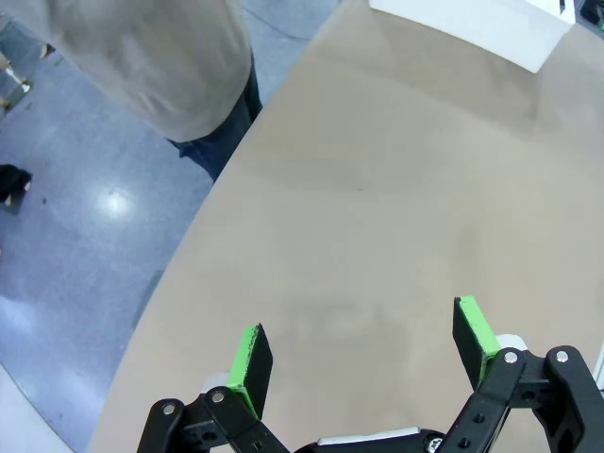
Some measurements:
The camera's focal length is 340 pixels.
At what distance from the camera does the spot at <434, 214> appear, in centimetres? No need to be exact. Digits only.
41
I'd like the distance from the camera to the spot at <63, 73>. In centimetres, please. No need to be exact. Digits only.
192
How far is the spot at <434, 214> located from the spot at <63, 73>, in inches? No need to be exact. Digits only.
108
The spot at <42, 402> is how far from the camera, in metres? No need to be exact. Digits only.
1.30
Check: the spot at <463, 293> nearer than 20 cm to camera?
no
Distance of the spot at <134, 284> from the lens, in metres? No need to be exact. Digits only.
1.40
